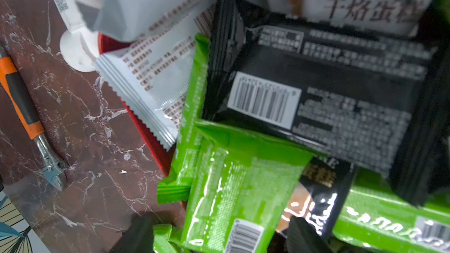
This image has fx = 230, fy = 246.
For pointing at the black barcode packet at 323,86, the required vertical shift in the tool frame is up.
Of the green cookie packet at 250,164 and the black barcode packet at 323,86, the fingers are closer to the green cookie packet.
